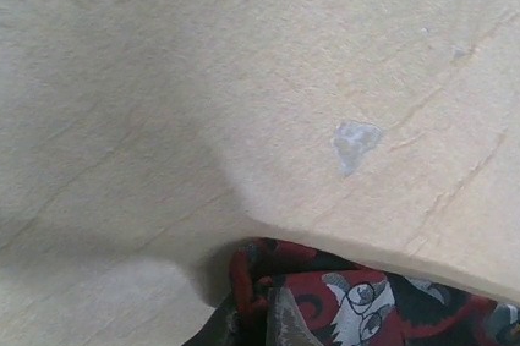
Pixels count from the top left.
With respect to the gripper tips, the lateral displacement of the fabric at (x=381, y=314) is 41 millimeters right.
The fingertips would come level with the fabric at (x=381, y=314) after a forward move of 20 millimeters.
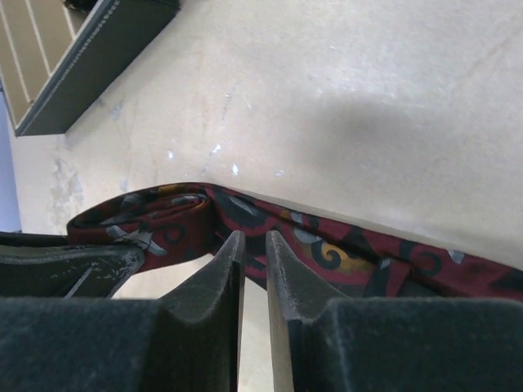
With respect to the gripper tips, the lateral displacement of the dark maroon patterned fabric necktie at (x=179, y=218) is 50 millimeters left.
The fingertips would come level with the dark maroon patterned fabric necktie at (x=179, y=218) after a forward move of 53 millimeters.
